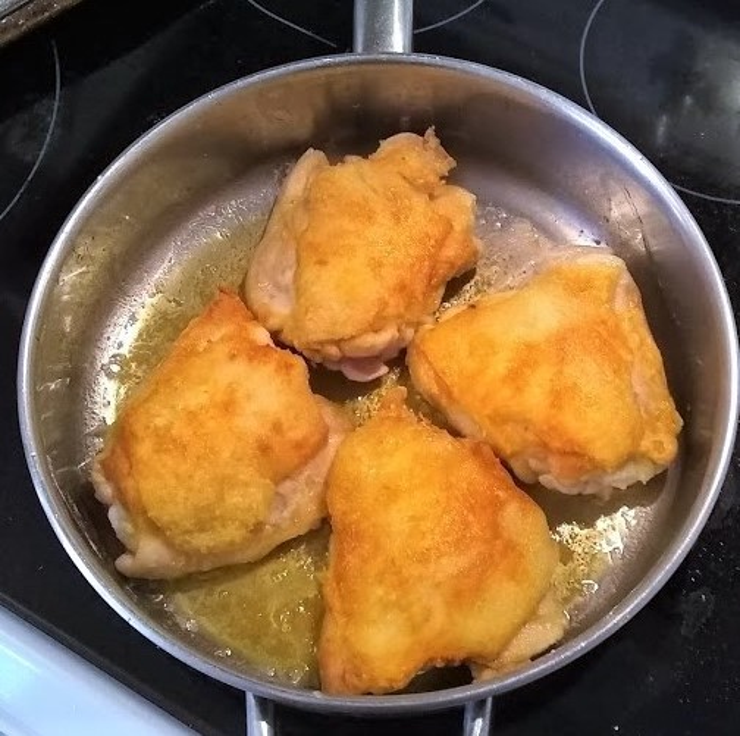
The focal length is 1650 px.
Taking its longest dimension, the pan handle seen at <267, 716> measures about 0.091 m.
The 3D distance between the browned chicken piece seen at <425, 554> and the pan handle seen at <267, 716> comes to 0.086 m.
The pan interior seen at <225, 215> measures 0.282 m across.
From the image, the width of the browned chicken piece seen at <425, 554> is estimated at 0.096 m.
